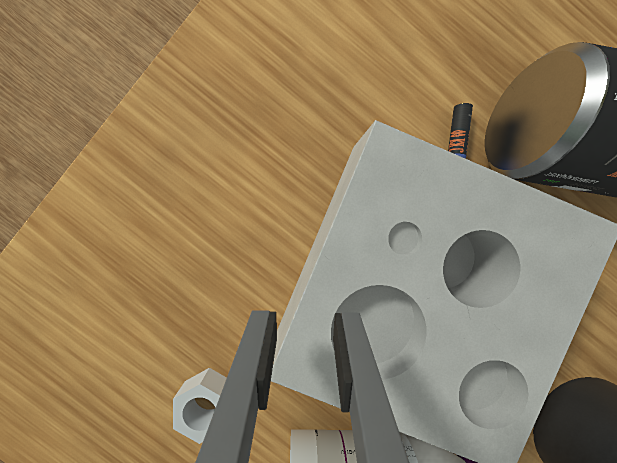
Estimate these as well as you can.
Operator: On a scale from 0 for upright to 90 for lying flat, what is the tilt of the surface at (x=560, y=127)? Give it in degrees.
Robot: 0 deg
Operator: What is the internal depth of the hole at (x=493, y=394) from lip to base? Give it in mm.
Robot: 13 mm
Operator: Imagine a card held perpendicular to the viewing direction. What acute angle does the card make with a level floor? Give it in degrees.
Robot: 4 deg
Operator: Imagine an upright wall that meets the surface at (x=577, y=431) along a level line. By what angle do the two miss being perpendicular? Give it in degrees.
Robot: 90 deg
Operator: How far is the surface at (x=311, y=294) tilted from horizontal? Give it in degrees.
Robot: 0 deg
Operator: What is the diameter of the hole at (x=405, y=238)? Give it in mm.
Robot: 16 mm
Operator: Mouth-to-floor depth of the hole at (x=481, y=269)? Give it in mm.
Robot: 32 mm
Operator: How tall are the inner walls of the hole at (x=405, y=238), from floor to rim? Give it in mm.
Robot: 4 mm
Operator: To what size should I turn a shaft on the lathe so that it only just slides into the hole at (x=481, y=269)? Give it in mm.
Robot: 38 mm
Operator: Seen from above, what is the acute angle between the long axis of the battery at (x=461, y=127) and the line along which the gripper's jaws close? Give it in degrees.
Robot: 85 deg
